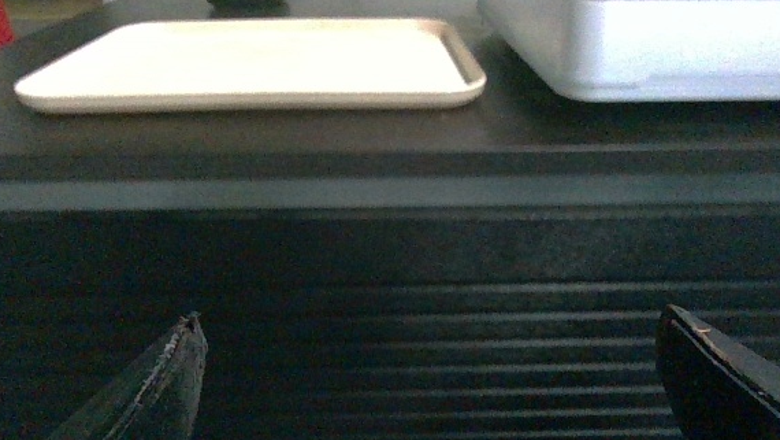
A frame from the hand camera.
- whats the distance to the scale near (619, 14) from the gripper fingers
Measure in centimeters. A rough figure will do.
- 25cm
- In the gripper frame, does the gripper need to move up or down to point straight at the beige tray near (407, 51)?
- down
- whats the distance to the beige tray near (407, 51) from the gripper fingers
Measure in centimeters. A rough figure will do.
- 40cm
